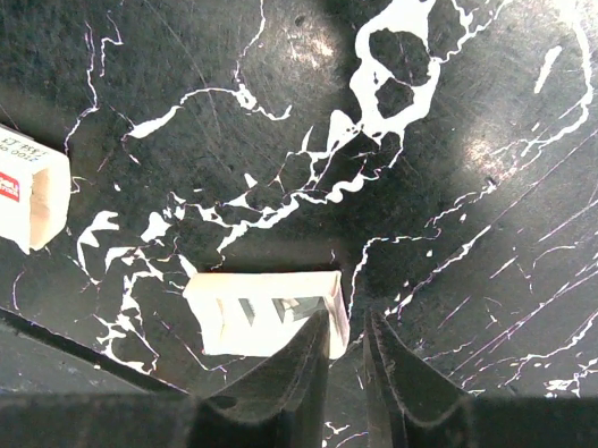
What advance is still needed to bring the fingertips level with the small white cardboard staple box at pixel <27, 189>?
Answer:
0.016 m.
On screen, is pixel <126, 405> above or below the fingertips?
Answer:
Below.
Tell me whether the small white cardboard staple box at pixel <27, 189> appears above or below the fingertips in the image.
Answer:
Above.
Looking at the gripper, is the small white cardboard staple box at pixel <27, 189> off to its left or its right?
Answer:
Left.
